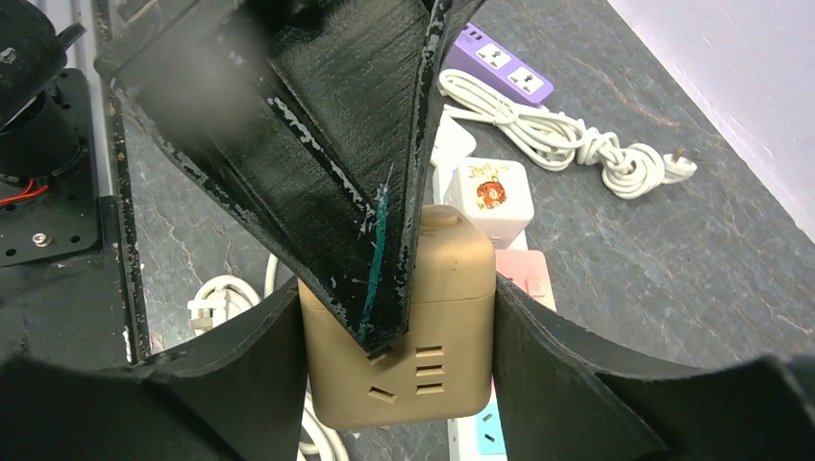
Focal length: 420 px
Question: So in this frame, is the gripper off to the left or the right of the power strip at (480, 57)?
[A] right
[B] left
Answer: B

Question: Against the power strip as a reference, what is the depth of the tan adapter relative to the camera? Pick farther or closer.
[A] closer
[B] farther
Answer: A

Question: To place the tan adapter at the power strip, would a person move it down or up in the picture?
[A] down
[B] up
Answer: B

